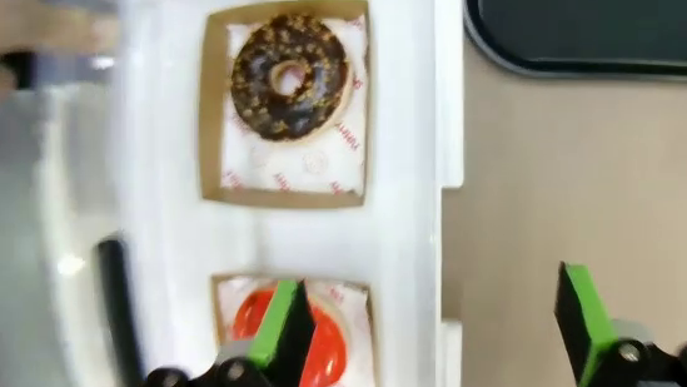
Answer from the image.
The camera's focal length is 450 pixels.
[request] I need the width of the nut donut.
[reply] It's about 9.0 centimetres across.
[request] Range to the shallow brown cardboard holder at (349, 9)?
[reply] It's roughly 31.7 centimetres from the lens.
